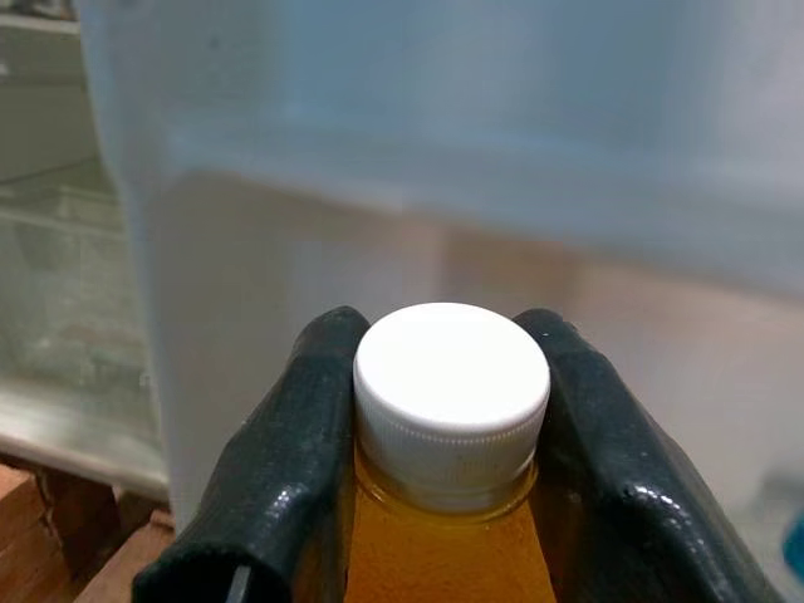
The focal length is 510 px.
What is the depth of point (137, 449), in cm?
54.4
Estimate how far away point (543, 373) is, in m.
0.07
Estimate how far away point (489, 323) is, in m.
0.08
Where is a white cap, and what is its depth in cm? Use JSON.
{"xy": [454, 380], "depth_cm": 6.9}
